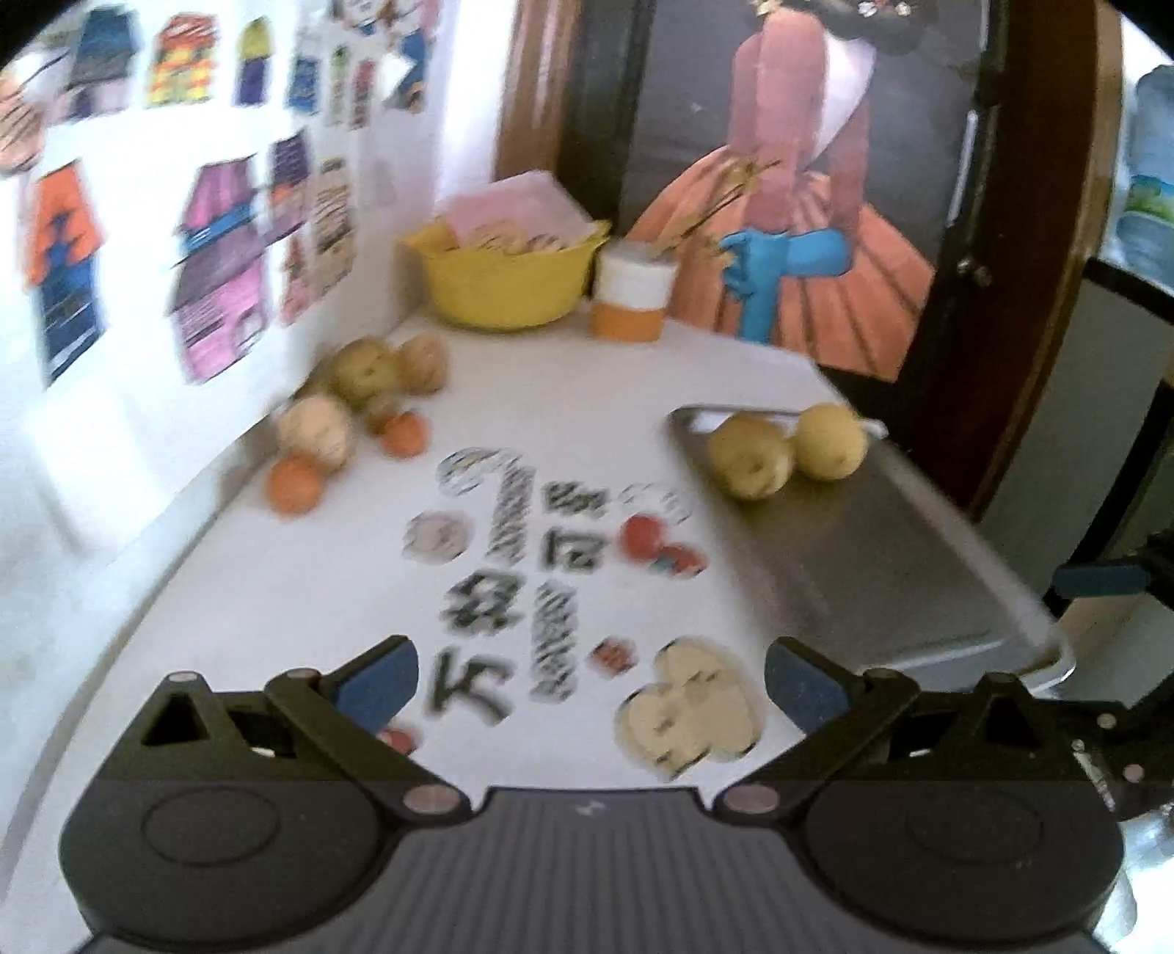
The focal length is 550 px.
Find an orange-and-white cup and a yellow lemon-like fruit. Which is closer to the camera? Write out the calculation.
Orange-and-white cup: at (633, 276), depth ~ 51.2 cm
Yellow lemon-like fruit: at (829, 435), depth ~ 35.8 cm
Depths: 35.8 < 51.2
Answer: yellow lemon-like fruit
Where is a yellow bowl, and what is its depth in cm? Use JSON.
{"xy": [491, 289], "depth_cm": 48.3}
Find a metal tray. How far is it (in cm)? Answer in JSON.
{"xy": [878, 574], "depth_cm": 30.1}
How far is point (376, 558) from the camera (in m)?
0.257
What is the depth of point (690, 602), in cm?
26.7
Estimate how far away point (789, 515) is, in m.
0.341
